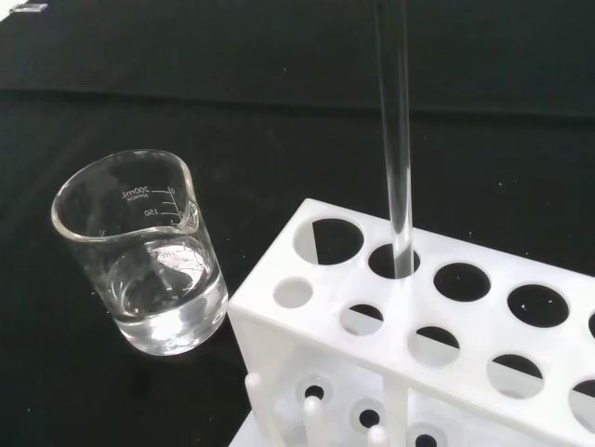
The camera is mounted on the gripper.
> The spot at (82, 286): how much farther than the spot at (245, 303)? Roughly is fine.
About 14 cm
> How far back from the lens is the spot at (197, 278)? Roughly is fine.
About 30 cm
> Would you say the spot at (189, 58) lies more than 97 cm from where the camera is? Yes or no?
No
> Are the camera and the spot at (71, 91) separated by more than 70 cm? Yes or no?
No
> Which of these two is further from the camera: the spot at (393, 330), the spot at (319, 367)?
The spot at (319, 367)
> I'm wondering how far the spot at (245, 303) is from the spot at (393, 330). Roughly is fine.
About 6 cm
